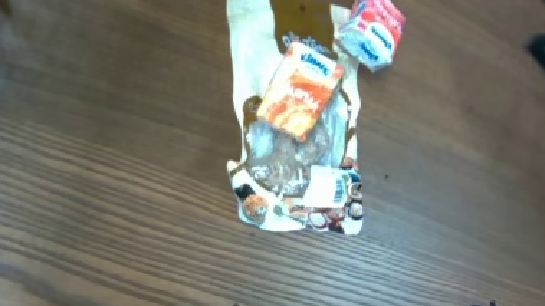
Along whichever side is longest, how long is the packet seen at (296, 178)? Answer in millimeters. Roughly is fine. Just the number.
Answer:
222
